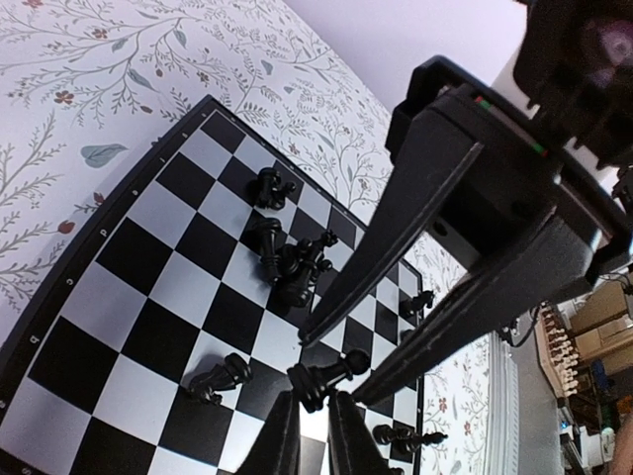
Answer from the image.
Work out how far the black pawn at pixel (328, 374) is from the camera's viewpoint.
90 millimetres, roughly.
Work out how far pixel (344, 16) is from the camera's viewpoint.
590 millimetres, roughly.
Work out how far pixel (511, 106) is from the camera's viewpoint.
96 millimetres, roughly.
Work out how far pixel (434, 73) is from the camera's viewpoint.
106 millimetres, roughly.
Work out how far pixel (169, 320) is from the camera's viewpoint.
151 millimetres, roughly.
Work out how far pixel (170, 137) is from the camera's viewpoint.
203 millimetres, roughly.
